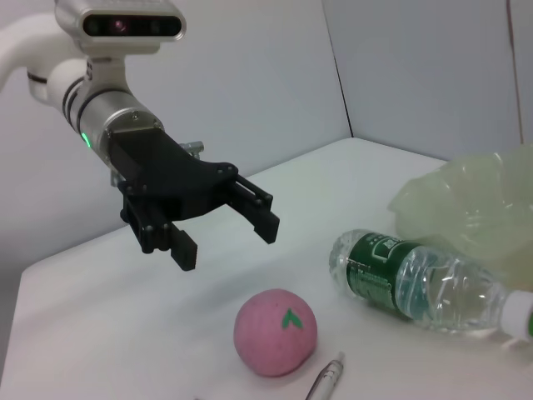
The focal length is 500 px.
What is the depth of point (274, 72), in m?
0.866
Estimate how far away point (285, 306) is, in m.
0.400
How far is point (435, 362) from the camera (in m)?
0.375
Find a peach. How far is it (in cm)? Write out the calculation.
Pixel: (275, 332)
Endpoints: (244, 362), (305, 302)
Size in the image = √((305 - 244)² + (362 - 302)²) = 86 px
Actual size ≈ 6.8 cm
Distance = focal length · actual size / size in the image = 500 · 6.8 / 86 = 39.5 cm
